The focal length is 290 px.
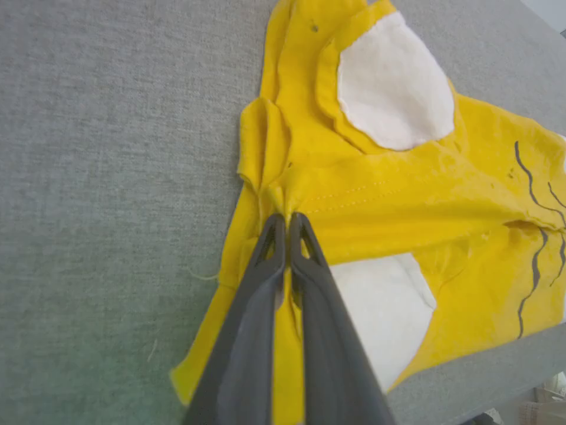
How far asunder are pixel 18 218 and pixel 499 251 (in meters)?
0.234

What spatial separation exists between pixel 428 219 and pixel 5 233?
160 mm

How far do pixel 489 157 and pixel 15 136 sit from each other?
24.3 centimetres

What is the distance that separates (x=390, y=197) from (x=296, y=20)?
3.40 inches

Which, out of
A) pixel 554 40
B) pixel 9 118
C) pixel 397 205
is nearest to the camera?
pixel 9 118

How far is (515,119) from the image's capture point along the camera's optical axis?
0.197 metres

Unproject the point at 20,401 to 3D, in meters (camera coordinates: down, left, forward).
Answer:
(0.057, 0.078, 0.082)

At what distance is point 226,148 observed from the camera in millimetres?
117

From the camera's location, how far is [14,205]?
8.6 centimetres

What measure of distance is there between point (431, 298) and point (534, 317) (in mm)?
111

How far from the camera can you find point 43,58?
0.309 ft

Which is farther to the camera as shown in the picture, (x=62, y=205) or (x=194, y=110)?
(x=194, y=110)

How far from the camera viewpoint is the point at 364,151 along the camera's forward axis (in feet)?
0.431

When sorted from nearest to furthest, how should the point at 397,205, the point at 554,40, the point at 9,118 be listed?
the point at 9,118
the point at 397,205
the point at 554,40

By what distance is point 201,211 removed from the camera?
0.361 feet

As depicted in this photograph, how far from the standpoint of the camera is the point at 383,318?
12.3 centimetres

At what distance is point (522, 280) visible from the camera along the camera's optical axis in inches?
7.07

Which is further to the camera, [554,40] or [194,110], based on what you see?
[554,40]

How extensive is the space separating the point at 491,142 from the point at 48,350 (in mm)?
252

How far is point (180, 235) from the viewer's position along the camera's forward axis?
0.347 feet

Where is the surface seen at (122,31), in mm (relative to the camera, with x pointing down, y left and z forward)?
(-71, 63, 107)

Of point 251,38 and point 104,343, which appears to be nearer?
point 104,343

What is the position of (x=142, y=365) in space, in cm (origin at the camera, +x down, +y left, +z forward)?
(5.2, 4.7, 9.7)
